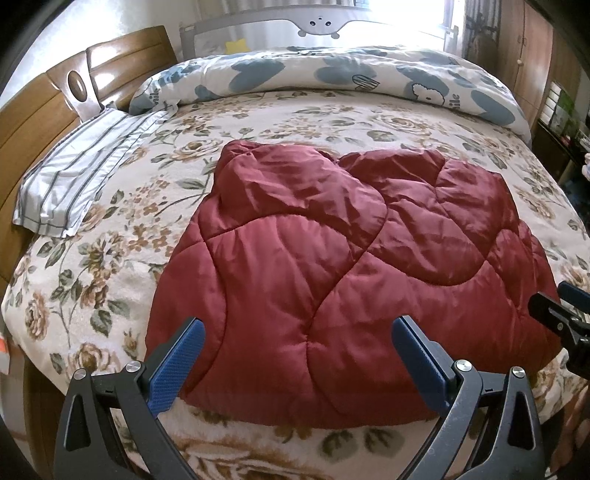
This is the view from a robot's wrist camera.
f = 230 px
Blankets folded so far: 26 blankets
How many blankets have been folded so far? So far, 26 blankets have been folded.
Compared with pixel [454, 251], is pixel [150, 189] farther from the camera? Answer yes or no. yes
What's the depth to pixel [342, 100] in millimeters? Use a full sentence. Relative to the camera, pixel [342, 100] sits at a depth of 640mm.
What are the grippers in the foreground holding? Nothing, they look empty
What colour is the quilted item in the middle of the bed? Dark red
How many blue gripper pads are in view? Two
Pixel [252, 116] or the floral bedspread at pixel [110, 281], which one's closer? Use a full sentence. Comparing the floral bedspread at pixel [110, 281] and pixel [252, 116], the smaller distance from the camera belongs to the floral bedspread at pixel [110, 281].
Which is farther out, pixel [443, 345] or pixel [250, 435]? Use a full sentence. Between pixel [443, 345] and pixel [250, 435], the greater distance from the camera belongs to pixel [250, 435].
